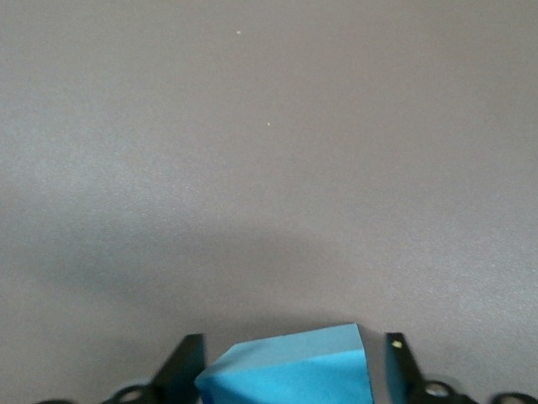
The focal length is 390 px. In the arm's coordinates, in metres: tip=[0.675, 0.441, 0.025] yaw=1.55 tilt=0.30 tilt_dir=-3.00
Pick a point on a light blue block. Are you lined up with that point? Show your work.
Light blue block: pixel (294, 387)
Where the gripper would land: (295, 344)
Error right in the picture ≈ 0.004 m
Error up in the picture ≈ -0.008 m
Picture right, in the arm's axes = (cos(yaw), sin(yaw)) = (cos(1.55), sin(1.55)) = (0.021, 1.000)
Picture up, in the arm's axes = (-sin(yaw), cos(yaw)) = (-1.000, 0.021)
Move = error right × picture right + error up × picture up = 0.004 × (0.021, 1.000) + (-0.008) × (-1.000, 0.021) = (0.008, 0.004) m
New position = tip + move = (0.675, 0.441) + (0.008, 0.004) = (0.683, 0.445) m
Length of the move = √(0.008² + 0.004²) = 0.009 m
Lined up (within 0.02 m)? 0.009 < 0.02, so yes
